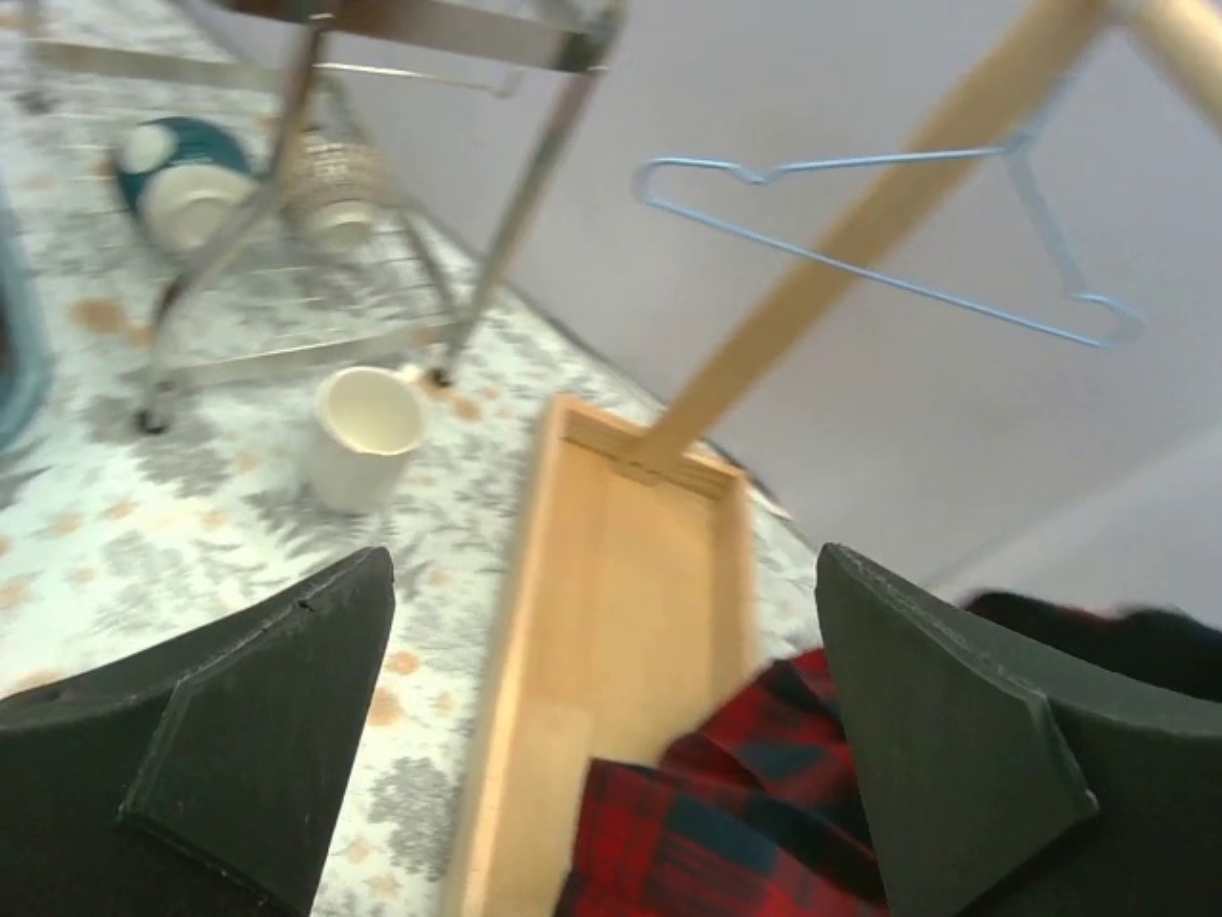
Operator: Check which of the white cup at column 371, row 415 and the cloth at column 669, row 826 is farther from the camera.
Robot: The white cup is further away.
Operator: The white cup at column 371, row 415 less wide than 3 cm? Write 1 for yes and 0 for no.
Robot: 0
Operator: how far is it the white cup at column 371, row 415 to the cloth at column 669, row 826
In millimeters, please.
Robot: About 412 mm, straight-line.
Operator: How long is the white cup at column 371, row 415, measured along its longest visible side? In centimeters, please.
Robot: About 11.9 cm.
